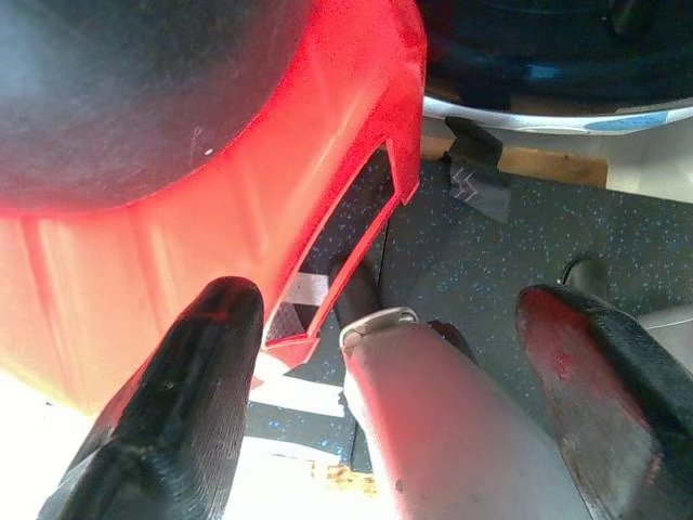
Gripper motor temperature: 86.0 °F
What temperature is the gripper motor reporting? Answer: 86.0 °F
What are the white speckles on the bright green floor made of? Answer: The floor isn't bright green; it is dark grey or black with small bluish speckles.
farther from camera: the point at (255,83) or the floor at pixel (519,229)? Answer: The floor at pixel (519,229).
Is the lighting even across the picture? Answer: No, the lower left is washed out to white while other parts are quite dark.
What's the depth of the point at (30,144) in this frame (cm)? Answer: 11.6 centimetres.
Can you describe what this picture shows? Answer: A close view down past dark gripper fingers shows a red plastic object with an open frame-like edge, a pale grey leg-like part, and a dark speckled floor below.
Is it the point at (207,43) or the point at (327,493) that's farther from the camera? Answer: The point at (327,493).
